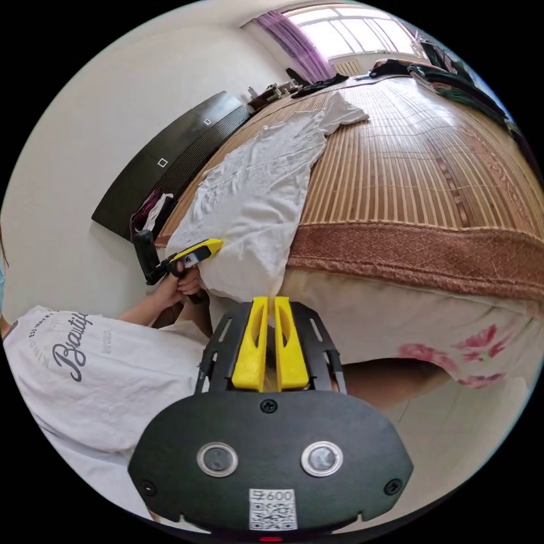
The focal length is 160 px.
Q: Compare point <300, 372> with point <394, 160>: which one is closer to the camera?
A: point <300, 372>
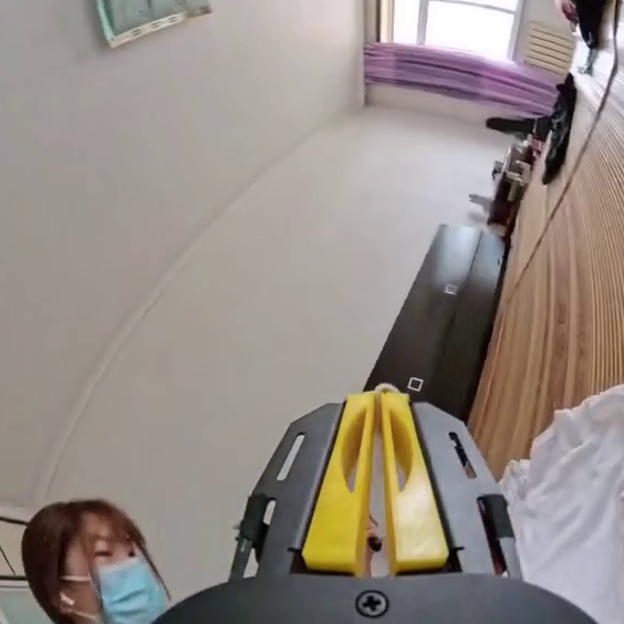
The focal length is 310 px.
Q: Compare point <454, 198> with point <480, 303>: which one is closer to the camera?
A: point <480, 303>
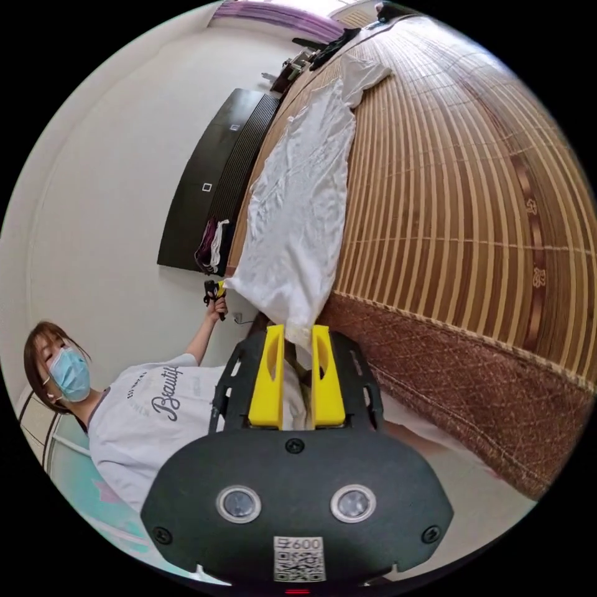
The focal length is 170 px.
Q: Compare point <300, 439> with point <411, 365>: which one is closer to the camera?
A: point <300, 439>
